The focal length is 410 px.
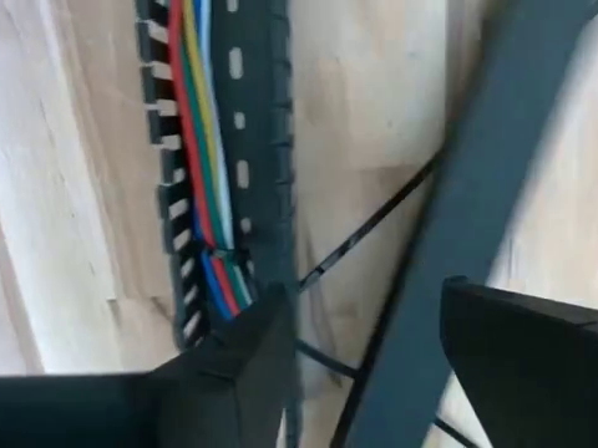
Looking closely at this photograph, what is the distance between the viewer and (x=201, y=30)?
0.582 ft

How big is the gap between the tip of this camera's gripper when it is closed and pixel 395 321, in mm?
103

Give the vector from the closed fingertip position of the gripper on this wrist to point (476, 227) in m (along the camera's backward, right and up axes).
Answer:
(-0.077, 0.066, 0.018)

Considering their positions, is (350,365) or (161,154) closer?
(161,154)

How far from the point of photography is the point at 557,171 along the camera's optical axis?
7.46 inches

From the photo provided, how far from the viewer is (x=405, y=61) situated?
181mm

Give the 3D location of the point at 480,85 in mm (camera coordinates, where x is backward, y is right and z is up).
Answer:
(-176, 81, 62)

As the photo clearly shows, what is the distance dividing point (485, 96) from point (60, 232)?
0.214 m

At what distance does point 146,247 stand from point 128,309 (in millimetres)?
37

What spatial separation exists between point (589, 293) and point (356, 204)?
13.6 centimetres

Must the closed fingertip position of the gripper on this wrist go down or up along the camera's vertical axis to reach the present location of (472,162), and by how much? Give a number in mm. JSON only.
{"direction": "up", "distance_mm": 47}

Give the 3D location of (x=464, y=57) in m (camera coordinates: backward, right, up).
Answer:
(-0.179, 0.075, 0.076)

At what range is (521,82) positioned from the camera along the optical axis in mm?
169

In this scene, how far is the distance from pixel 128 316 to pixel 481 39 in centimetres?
22.3

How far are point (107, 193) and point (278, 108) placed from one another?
94 millimetres

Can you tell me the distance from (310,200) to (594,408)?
0.511 ft

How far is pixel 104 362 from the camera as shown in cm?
22.9

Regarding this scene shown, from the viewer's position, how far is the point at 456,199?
0.593 ft

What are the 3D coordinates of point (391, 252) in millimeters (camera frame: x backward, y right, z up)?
(-204, 48, -14)

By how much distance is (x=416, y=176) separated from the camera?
194 mm

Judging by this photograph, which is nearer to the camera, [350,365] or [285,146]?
[285,146]

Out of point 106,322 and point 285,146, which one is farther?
point 106,322

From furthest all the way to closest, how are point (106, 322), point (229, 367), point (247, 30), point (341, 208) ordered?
point (106, 322) → point (341, 208) → point (247, 30) → point (229, 367)

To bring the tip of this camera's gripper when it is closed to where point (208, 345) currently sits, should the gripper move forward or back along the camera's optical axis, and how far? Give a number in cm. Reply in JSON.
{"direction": "back", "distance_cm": 3.9}

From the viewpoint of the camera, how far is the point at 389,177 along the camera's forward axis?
0.195 meters

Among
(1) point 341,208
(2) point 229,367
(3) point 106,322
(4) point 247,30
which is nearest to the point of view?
(2) point 229,367

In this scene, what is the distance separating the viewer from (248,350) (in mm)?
67
